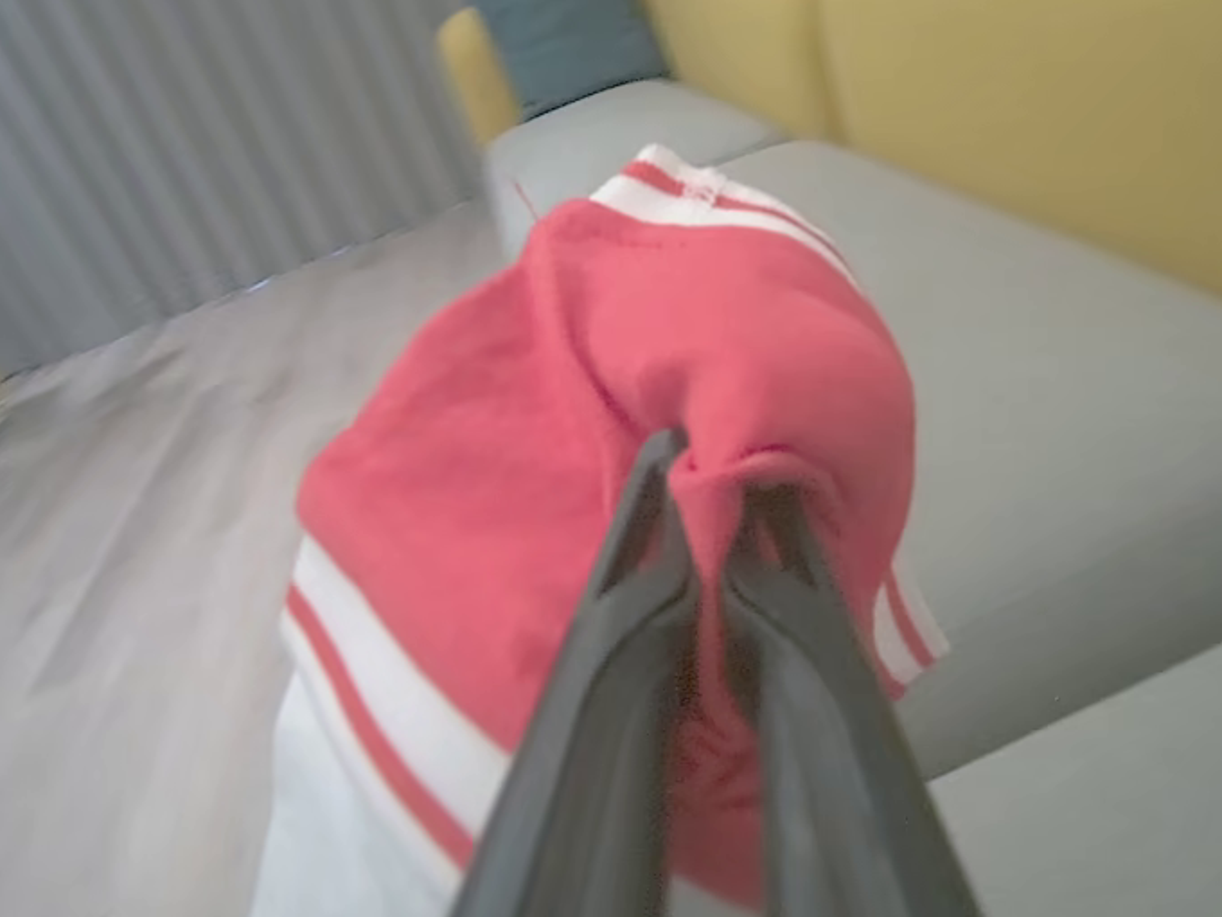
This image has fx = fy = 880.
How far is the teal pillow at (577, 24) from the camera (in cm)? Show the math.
Actual size ≈ 41.9 cm
Endpoints: (499, 56), (636, 1)
Apparent size = √((636 - 499)² + (56 - 1)²) = 148 px
Depth = focal length · actual size / apparent size = 880 · 41.9 / 148 = 249.1 cm
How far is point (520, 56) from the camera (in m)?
2.43
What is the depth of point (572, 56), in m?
2.45
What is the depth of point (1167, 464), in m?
0.57
